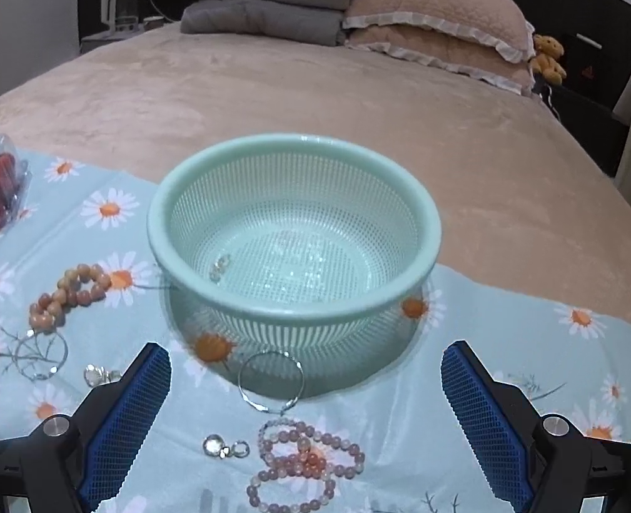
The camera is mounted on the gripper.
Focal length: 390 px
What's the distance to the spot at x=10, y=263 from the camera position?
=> 27.5 cm, roughly.
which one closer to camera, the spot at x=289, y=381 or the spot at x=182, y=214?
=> The spot at x=289, y=381 is in front.
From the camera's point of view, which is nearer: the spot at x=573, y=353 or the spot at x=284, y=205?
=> The spot at x=573, y=353 is nearer the lens.
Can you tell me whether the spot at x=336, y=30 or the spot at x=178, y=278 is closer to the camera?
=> the spot at x=178, y=278
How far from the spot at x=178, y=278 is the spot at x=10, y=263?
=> Straight line: 21.5 cm.
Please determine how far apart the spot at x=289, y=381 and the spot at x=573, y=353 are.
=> It's about 24.5 cm.
